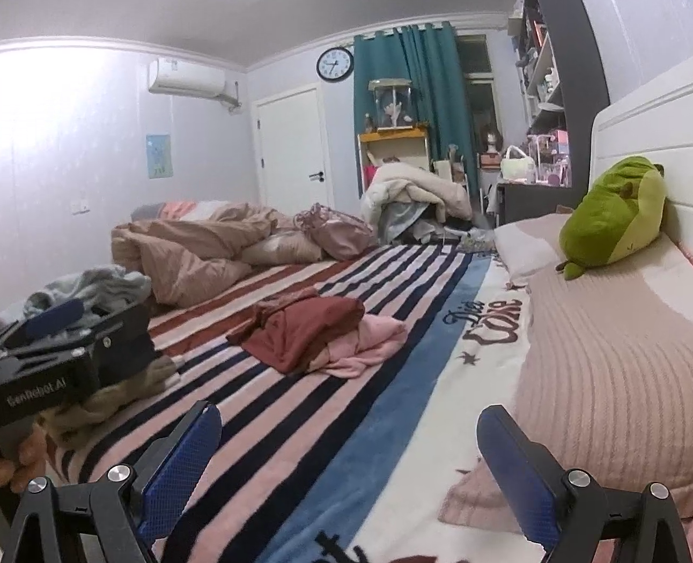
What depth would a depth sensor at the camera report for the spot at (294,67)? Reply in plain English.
In this image, the depth of the spot at (294,67) is roughly 315 centimeters.
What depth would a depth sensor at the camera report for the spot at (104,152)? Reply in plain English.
In this image, the depth of the spot at (104,152) is roughly 198 centimeters.
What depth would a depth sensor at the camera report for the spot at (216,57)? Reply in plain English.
In this image, the depth of the spot at (216,57) is roughly 288 centimeters.
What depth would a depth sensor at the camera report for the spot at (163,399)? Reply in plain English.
In this image, the depth of the spot at (163,399) is roughly 43 centimeters.
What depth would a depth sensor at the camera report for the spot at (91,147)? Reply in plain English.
In this image, the depth of the spot at (91,147) is roughly 185 centimeters.
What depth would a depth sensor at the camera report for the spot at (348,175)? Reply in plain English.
In this image, the depth of the spot at (348,175) is roughly 330 centimeters.
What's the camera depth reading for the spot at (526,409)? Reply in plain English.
From the lens, the spot at (526,409) is about 29 centimeters away.
